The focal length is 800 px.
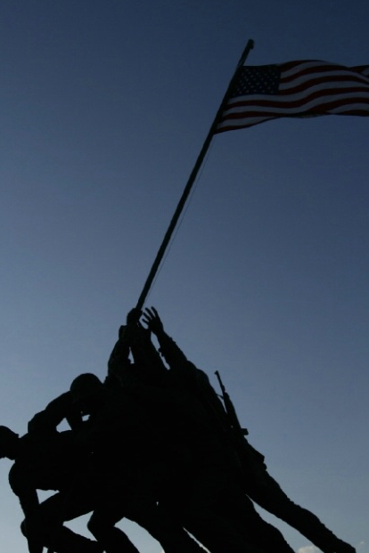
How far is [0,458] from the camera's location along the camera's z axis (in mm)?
9056

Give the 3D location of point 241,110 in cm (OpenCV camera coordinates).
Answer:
(88, -258, 1239)

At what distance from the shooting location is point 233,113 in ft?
40.7

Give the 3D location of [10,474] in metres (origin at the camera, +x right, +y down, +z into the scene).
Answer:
(-1.96, 2.23, 8.95)

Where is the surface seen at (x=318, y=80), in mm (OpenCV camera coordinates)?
(2133, -3119, 12684)

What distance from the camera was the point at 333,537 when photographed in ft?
31.0

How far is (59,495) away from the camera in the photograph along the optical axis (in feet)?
29.7

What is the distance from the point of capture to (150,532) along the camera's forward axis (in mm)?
9007

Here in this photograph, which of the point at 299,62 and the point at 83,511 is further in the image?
the point at 299,62

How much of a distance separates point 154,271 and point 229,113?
3241 mm

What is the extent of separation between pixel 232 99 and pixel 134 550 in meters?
7.07

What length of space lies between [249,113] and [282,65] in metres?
1.25

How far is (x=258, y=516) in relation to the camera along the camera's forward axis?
32.2 ft

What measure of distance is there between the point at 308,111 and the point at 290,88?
516 millimetres

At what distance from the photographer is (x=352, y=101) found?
12.5m

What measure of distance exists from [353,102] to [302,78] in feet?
2.94

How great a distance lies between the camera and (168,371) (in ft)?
34.6

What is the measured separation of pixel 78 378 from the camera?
9253 millimetres

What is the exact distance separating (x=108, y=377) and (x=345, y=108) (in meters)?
5.67
